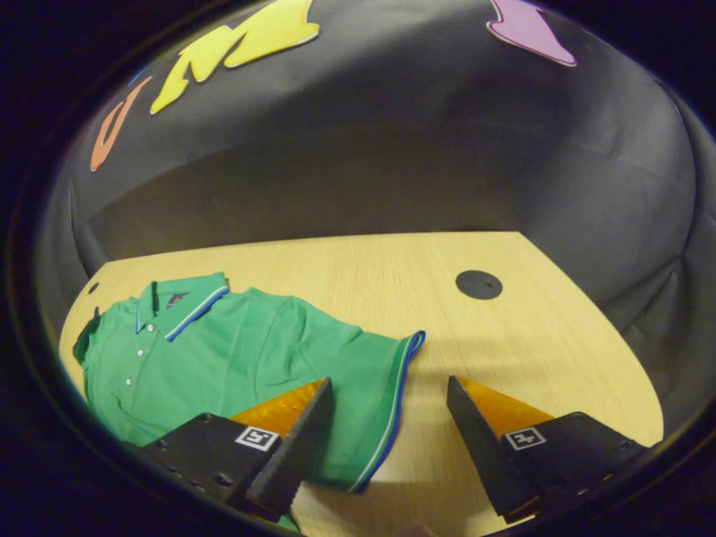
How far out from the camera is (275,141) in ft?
0.83

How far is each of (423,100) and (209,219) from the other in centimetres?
37.7

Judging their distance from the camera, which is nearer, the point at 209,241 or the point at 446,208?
the point at 446,208

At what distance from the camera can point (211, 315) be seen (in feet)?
0.73

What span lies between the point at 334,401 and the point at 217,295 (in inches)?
8.03

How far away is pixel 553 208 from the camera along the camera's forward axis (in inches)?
10.94

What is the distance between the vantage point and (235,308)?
0.770 ft

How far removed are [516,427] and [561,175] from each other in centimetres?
38.5

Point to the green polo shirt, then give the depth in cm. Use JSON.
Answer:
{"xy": [227, 358], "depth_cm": 17.3}

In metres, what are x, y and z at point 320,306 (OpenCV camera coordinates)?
(-0.038, 0.043, 0.236)

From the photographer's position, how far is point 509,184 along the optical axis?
28.0 centimetres

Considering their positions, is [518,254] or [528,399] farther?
[518,254]

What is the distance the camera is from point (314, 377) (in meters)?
0.16

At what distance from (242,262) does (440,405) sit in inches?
12.89

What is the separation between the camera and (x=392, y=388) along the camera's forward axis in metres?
0.14

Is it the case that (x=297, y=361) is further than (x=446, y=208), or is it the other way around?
(x=446, y=208)

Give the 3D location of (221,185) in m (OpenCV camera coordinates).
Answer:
(-0.210, -0.141, 0.299)

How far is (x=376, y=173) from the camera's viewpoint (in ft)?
0.96

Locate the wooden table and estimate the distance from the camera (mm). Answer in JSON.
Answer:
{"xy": [525, 343], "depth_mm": 161}
